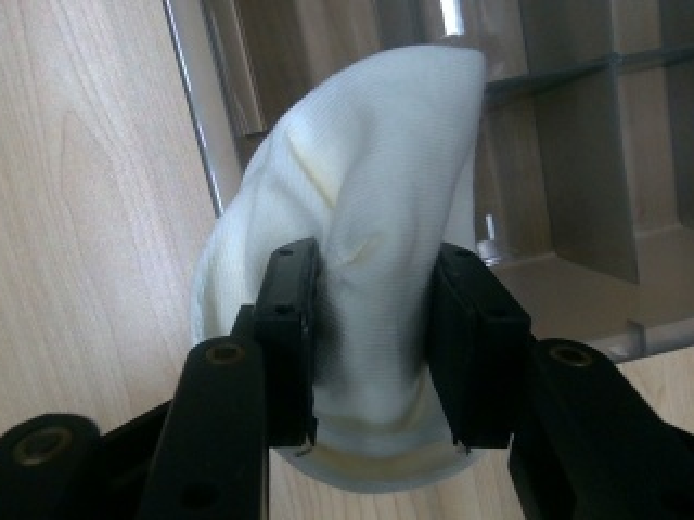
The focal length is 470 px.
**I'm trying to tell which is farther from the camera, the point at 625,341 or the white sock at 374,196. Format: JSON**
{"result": "point at 625,341"}

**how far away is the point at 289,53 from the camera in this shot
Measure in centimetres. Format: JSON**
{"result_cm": 18.5}

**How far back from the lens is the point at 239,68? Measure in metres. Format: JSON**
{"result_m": 0.183}

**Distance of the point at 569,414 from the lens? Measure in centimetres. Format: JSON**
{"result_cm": 6.0}

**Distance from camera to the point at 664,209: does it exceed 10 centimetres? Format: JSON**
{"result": true}

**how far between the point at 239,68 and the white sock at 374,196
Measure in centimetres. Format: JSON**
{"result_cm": 12.0}

